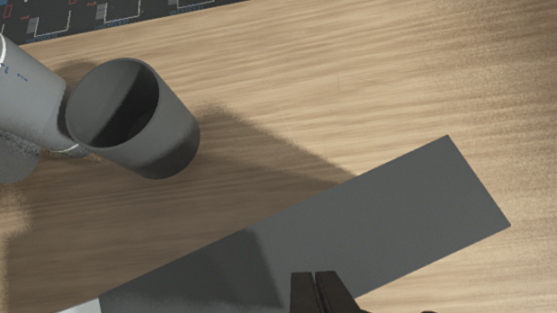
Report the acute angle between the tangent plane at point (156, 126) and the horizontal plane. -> 89 degrees
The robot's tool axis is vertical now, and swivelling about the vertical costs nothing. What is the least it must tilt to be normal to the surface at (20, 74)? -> 90 degrees
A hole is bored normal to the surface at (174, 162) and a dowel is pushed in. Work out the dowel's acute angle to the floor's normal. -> 89 degrees
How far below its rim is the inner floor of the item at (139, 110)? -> 7.3 cm
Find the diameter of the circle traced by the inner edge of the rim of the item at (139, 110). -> 6.4 cm
